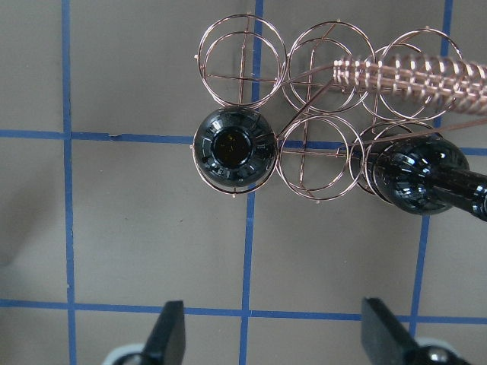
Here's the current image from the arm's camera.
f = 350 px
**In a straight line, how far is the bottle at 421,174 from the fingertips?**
19 cm

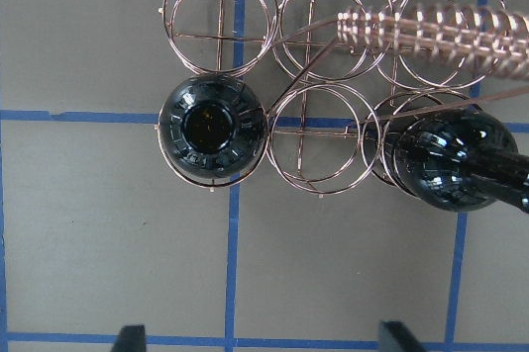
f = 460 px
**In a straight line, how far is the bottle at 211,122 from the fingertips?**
10 cm

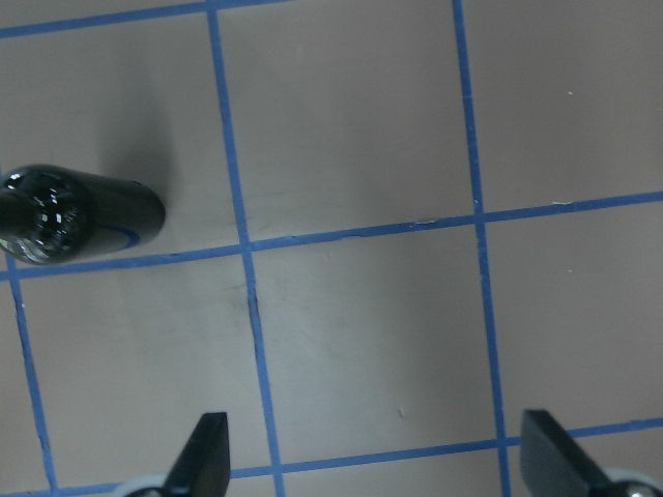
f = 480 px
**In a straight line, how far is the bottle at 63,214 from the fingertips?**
27 cm

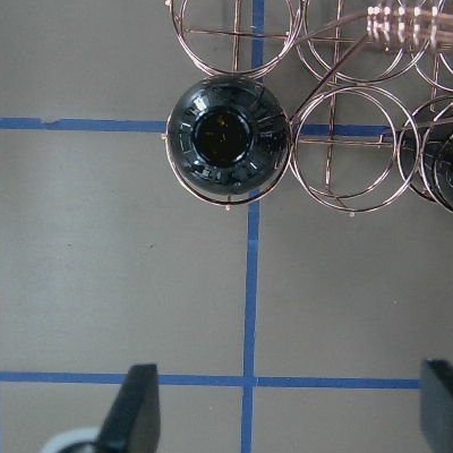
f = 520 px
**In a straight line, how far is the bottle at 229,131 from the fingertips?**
10 cm

